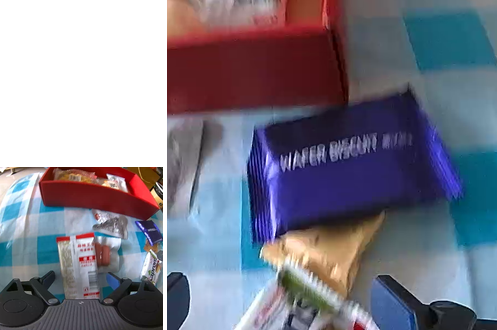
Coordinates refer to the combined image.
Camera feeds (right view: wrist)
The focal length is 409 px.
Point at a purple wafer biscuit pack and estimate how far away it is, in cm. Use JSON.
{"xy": [347, 157], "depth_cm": 20.3}
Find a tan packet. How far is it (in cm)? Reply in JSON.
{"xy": [330, 251], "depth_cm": 19.5}
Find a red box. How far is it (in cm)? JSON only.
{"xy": [177, 75], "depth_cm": 22.2}
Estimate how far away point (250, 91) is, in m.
0.231
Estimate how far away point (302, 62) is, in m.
0.202
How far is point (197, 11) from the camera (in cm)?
25.4
